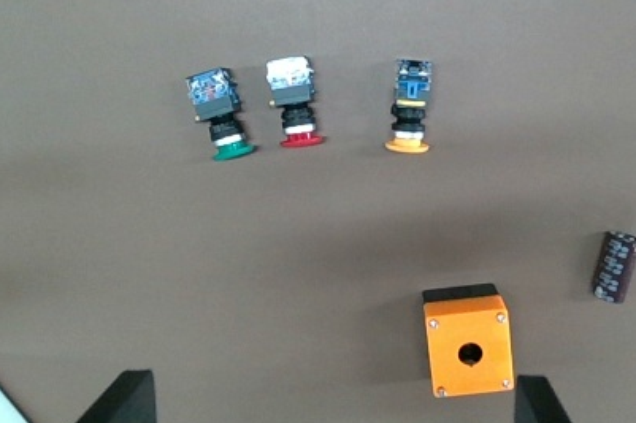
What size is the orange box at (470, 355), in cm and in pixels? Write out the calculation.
Actual span ~ 9.5 cm
Opposite edges: (463, 287), (474, 393)
Apparent span = sqrt((474 - 463)**2 + (393 - 287)**2) = 107 px
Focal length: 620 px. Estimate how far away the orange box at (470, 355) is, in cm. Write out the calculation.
Distance from the camera = focal length * actual span / apparent span = 620 * 9.5 / 107 = 55.0 cm
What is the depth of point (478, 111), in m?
0.56
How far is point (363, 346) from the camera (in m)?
0.61
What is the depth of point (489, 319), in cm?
53.4
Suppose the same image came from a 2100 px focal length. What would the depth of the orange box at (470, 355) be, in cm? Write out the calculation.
Distance from the camera = focal length * actual span / apparent span = 2100 * 9.5 / 107 = 186.4 cm
